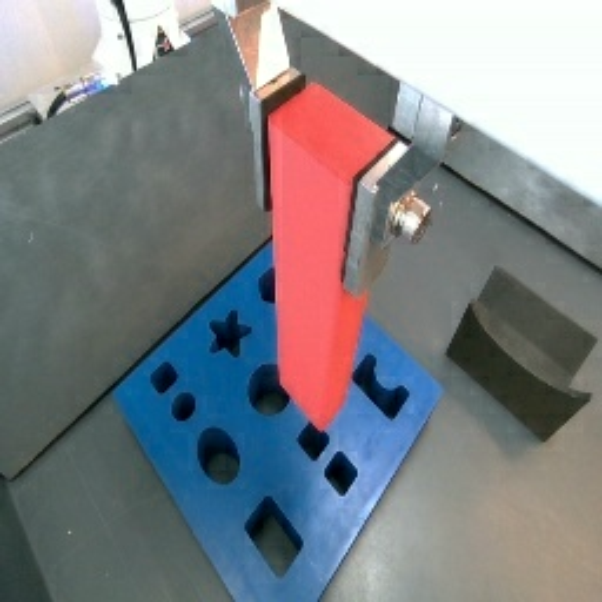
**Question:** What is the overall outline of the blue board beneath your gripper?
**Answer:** The blue board has a four-sided, rectangular outline.

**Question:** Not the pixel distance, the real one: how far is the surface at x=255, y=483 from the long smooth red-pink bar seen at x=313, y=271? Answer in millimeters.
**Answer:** 209 mm.

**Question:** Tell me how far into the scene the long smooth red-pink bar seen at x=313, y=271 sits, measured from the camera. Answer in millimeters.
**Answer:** 151 mm.

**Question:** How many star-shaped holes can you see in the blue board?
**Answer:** Just one

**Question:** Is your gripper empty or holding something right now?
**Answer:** Holding something

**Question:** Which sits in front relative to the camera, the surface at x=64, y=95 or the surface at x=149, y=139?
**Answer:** The surface at x=149, y=139.

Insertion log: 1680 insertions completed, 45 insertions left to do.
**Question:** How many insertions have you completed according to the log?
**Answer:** 1680 insertions

